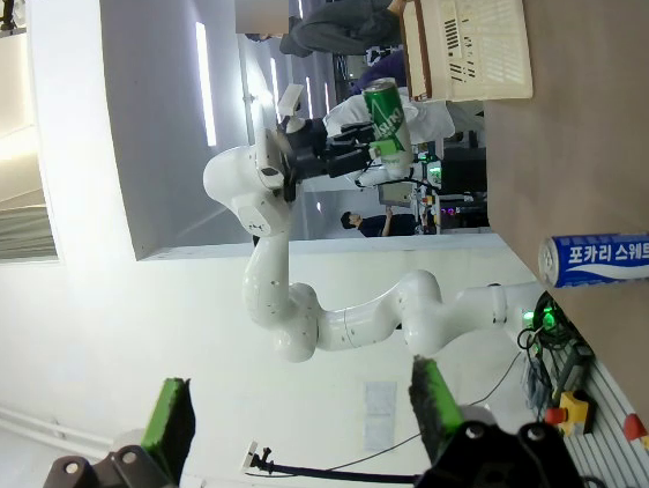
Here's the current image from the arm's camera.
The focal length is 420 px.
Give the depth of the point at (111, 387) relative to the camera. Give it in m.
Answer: 2.55
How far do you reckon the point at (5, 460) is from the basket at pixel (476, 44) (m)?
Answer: 4.44
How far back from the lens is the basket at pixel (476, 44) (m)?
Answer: 0.65
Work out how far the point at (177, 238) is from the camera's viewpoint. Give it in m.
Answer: 2.70
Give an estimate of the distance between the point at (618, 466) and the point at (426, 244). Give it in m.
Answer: 1.54
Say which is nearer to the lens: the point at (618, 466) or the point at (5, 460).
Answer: point at (618, 466)
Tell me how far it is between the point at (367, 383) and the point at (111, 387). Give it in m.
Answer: 1.80
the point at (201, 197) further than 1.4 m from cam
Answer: yep
